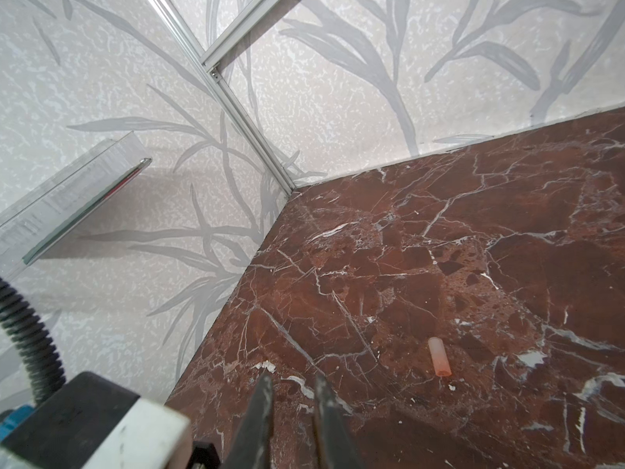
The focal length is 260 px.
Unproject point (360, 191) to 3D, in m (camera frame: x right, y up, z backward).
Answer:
(0.107, 0.093, -0.622)

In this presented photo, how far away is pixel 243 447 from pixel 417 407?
0.30m

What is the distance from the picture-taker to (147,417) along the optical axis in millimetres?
82

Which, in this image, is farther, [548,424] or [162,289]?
[162,289]

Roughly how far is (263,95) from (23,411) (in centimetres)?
70.9

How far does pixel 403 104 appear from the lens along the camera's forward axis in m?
0.56

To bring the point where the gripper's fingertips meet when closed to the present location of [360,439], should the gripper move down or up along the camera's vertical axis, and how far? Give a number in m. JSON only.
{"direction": "down", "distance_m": 0.164}

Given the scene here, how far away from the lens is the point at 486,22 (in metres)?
0.43

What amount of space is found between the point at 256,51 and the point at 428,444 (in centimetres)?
71.6

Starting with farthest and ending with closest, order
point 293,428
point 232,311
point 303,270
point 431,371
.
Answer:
point 232,311 > point 303,270 > point 293,428 > point 431,371

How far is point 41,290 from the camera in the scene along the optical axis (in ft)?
1.38

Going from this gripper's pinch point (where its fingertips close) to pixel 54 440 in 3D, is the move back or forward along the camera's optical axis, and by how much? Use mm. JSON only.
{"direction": "back", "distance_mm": 24}

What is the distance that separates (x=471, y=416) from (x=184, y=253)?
1.940ft

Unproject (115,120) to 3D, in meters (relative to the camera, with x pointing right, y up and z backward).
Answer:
(-0.412, 0.223, -0.517)

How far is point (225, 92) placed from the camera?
689 mm

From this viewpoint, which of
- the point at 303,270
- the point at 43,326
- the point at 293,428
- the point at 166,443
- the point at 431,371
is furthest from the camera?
the point at 303,270

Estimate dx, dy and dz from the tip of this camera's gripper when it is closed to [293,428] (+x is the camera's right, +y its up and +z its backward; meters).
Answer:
(-0.017, -0.188, -0.252)

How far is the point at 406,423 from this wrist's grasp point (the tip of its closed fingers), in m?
0.26

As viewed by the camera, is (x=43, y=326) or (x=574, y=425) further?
(x=574, y=425)

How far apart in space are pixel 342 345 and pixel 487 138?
17.62 inches

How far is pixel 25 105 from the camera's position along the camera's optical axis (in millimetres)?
415

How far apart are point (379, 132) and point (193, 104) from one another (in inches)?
18.23

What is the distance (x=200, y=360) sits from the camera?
52.7 cm

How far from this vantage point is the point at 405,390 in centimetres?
31.1

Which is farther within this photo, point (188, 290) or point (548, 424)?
point (188, 290)

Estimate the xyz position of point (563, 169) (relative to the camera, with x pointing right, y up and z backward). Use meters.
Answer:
(0.341, 0.083, -0.395)

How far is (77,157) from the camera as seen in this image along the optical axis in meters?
0.47
